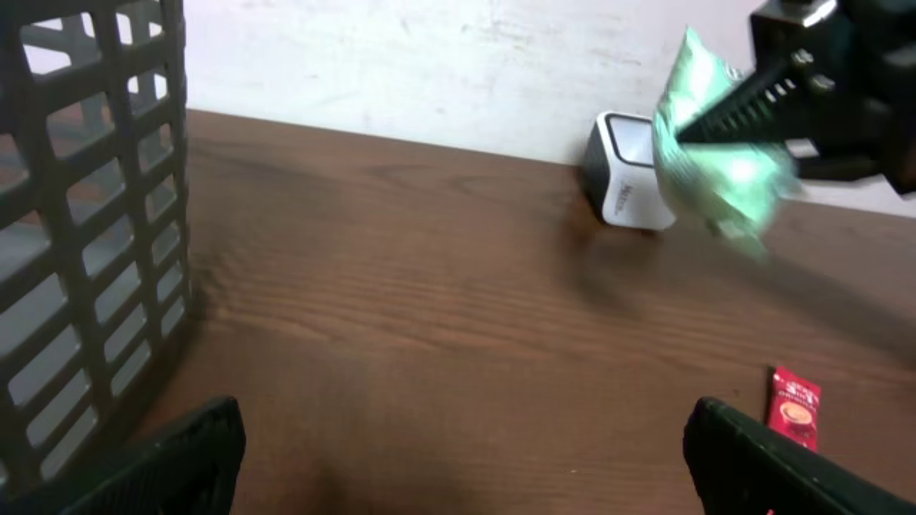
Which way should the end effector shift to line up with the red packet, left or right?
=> right
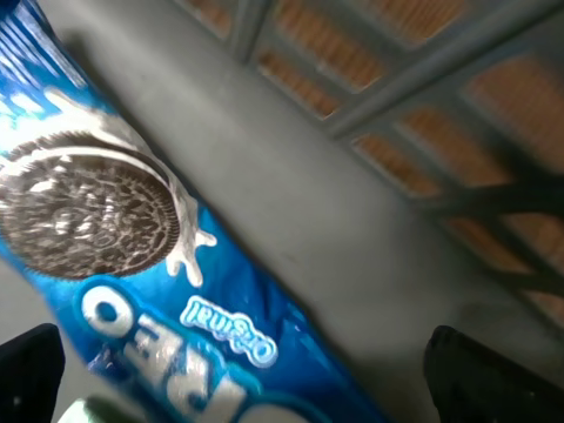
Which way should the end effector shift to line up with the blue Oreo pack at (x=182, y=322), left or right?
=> left
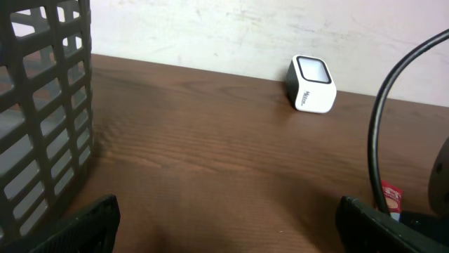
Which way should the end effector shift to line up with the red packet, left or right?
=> right
